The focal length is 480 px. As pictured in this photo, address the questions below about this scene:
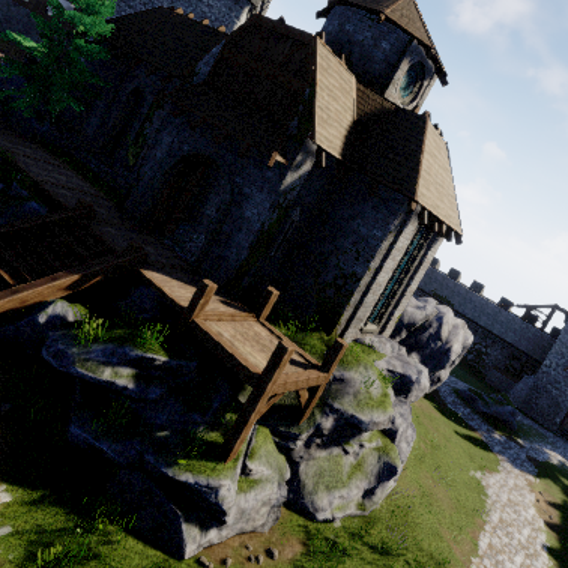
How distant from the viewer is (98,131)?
25855 mm

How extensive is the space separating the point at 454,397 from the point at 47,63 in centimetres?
3089

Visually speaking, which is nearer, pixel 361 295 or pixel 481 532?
pixel 361 295

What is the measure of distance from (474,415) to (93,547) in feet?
89.2

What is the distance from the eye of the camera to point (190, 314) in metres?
13.6

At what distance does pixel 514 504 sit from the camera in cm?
2291

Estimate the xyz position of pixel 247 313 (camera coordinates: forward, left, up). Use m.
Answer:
(15.84, 1.03, -0.85)

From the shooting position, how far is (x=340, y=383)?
15.9 meters

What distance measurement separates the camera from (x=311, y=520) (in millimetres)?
15006

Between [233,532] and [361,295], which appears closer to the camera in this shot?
[233,532]

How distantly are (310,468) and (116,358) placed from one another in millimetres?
6834

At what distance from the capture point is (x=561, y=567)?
19689mm

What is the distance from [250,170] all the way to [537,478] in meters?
24.9

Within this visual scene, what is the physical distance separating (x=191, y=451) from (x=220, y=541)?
2.33 meters

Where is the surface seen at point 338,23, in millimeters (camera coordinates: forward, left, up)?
(18803, -2313, 10845)

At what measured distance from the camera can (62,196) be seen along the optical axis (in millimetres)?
17976

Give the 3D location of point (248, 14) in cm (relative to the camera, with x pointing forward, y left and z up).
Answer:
(4107, 296, 2389)

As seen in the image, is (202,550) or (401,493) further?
(401,493)

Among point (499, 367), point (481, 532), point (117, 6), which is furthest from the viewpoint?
point (499, 367)

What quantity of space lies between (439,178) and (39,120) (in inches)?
730

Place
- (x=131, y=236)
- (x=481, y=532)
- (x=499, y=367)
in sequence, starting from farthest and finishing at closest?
(x=499, y=367) > (x=481, y=532) > (x=131, y=236)

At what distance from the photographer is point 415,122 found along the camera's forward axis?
1763 cm

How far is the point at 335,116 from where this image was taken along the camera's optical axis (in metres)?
16.3
